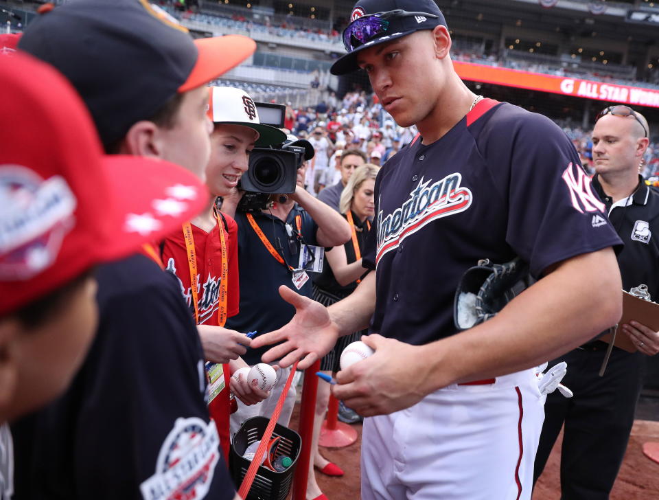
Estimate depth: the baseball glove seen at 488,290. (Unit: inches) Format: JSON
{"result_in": 53.5}
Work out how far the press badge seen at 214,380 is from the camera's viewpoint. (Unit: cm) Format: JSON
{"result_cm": 179.7}
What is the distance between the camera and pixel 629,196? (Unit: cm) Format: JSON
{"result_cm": 240.3}
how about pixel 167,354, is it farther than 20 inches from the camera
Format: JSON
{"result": true}
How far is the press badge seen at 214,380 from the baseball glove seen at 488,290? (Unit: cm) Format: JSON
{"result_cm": 81.8}
